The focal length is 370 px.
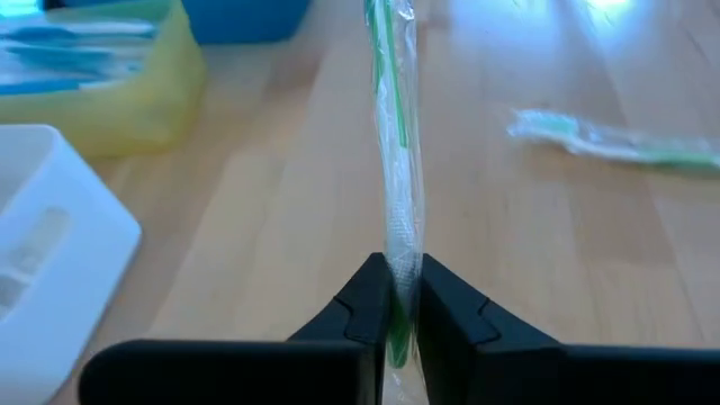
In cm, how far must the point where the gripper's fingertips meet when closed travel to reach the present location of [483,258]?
11.2

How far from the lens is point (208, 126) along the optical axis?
0.306 metres

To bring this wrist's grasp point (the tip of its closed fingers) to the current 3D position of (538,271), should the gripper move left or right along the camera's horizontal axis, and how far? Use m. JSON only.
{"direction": "right", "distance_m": 0.084}

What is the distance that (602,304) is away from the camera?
0.596 feet

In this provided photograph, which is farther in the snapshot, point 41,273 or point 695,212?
point 695,212

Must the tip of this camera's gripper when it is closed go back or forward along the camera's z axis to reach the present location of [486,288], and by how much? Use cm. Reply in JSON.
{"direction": "forward", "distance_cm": 8.5}

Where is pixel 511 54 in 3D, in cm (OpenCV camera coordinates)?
(12.6, -12.9, 30.7)

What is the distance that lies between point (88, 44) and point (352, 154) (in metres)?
0.233

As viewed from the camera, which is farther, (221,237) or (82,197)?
(221,237)

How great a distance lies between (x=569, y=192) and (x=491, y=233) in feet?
0.189

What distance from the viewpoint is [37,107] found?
0.255m

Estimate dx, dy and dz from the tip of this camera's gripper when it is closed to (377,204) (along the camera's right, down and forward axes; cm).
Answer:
(-0.1, -2.0, 12.7)

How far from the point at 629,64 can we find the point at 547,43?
6.5 cm

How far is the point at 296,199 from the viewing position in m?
0.248

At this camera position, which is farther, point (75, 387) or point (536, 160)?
point (536, 160)

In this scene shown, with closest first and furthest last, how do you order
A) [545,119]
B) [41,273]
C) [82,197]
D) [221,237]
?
[41,273] → [82,197] → [221,237] → [545,119]

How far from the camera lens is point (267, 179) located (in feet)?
0.859

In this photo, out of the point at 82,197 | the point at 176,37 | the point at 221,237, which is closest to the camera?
the point at 82,197

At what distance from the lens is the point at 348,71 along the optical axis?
0.325 metres

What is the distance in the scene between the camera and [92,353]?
7.96 inches

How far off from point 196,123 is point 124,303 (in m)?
0.159

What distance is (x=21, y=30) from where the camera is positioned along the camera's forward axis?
27.4cm

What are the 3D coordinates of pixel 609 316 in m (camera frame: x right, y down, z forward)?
(0.121, 0.054, 0.178)

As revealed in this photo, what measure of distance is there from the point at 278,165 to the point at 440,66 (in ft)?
0.532

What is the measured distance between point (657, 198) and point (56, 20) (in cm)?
45.0

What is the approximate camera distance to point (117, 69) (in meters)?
0.289

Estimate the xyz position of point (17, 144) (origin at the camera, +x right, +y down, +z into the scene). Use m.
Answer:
(-0.199, -0.035, 0.207)
